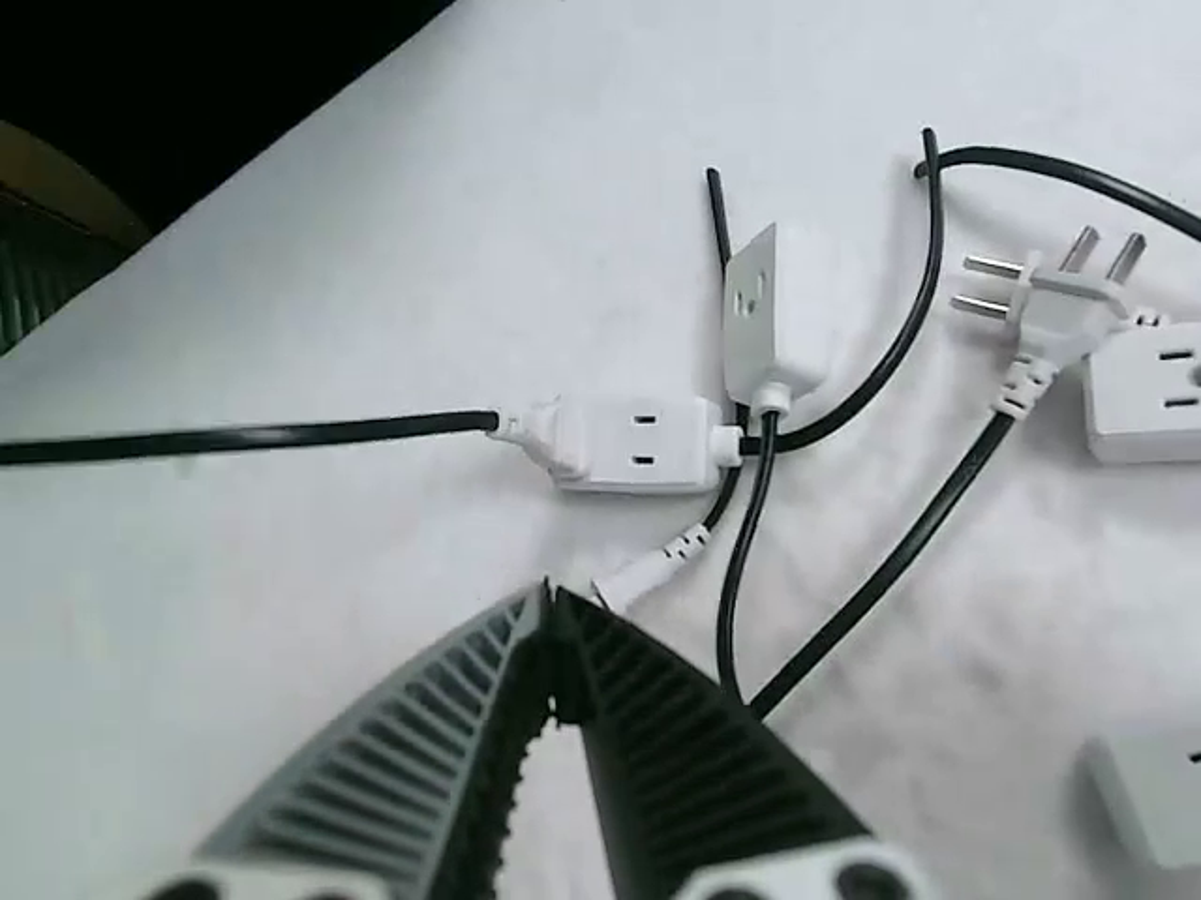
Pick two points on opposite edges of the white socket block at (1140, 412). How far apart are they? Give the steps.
True span ≈ 3.2 cm
Endpoints: (1140, 325), (1140, 462)
Span in the image = 462 - 325 = 137 px
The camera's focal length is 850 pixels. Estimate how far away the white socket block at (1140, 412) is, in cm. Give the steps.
Depth = focal length * true span / span in the image = 850 * 3.2 / 137 = 19.9 cm
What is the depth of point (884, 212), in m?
0.24
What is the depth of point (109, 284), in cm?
33.3
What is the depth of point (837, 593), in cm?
21.8
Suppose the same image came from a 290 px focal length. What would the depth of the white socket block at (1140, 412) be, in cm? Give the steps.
Depth = focal length * true span / span in the image = 290 * 3.2 / 137 = 6.8 cm
